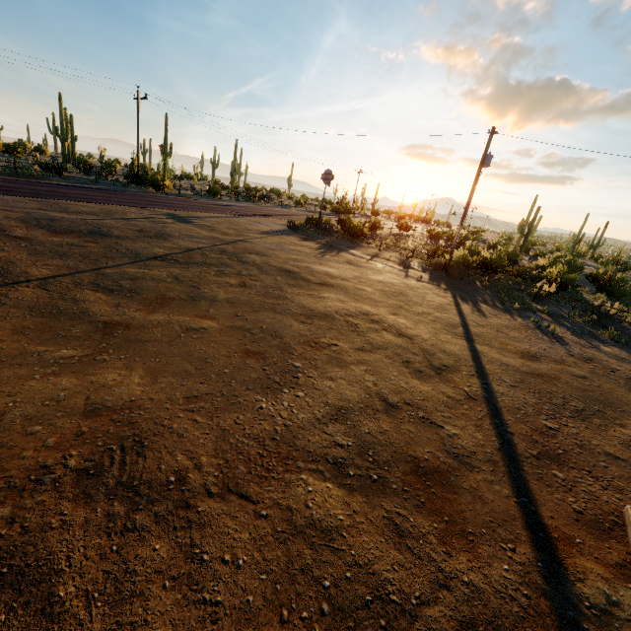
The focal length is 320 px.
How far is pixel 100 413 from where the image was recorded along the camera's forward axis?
13.8 ft

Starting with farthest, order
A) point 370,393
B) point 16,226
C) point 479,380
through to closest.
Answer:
point 16,226 > point 479,380 > point 370,393

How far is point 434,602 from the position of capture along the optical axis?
2863 mm

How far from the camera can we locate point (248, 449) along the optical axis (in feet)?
13.5

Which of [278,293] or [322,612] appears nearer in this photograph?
[322,612]

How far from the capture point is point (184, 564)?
9.09 ft

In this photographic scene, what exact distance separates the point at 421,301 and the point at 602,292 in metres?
20.7

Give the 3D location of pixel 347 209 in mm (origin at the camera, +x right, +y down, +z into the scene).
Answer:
(5757, -19043, 56688)

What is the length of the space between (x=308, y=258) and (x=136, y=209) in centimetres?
1133

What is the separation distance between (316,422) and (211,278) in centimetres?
689

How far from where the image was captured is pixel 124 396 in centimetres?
456

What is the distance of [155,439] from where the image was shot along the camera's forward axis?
394 centimetres

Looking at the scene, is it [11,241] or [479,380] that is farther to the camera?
[11,241]

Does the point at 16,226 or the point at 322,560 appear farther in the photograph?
the point at 16,226

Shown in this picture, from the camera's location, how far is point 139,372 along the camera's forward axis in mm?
5203

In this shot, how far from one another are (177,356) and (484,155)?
802 inches

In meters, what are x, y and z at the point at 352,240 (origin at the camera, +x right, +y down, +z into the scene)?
(2.79, -5.69, 23.78)

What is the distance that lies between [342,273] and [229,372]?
9.19 metres

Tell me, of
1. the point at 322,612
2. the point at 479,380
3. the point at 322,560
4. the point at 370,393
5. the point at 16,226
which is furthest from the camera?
the point at 16,226

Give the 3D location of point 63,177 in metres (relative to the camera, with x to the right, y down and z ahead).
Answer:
(-19.90, -10.86, 24.92)

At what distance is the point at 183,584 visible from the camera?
263 cm

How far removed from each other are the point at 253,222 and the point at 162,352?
19.4 meters

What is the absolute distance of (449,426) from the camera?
5359 mm
